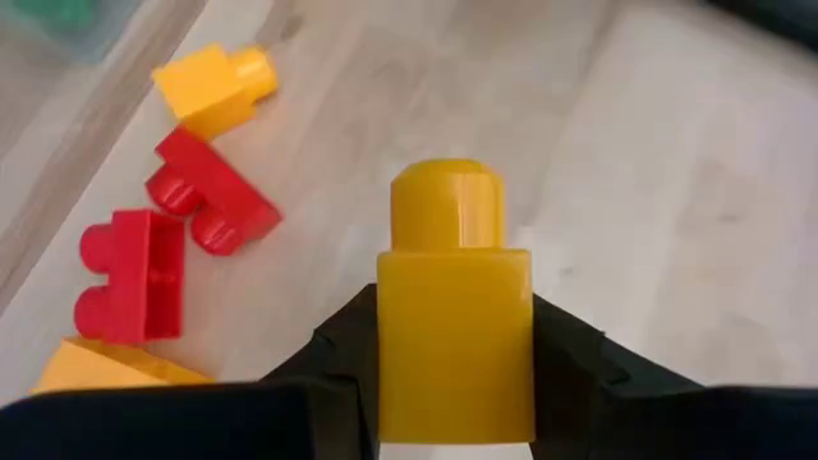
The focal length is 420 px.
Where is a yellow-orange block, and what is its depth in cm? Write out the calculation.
Position in the image: (214, 82)
Edge pixels: (171, 109), (268, 64)
Apparent size = √((268 − 171)² + (109 − 64)²) = 107 px
True size ≈ 5.6 cm
Depth = focal length × true size / apparent size = 420 × 5.6 / 107 = 22.0 cm
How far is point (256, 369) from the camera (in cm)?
22.0
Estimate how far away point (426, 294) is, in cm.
8.1
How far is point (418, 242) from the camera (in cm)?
8.6
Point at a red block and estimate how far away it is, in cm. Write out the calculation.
Position in the image: (132, 248)
Edge pixels: (126, 342), (133, 210)
Apparent size = √((133 − 126)² + (342 − 210)²) = 132 px
True size ≈ 6.2 cm
Depth = focal length × true size / apparent size = 420 × 6.2 / 132 = 19.7 cm
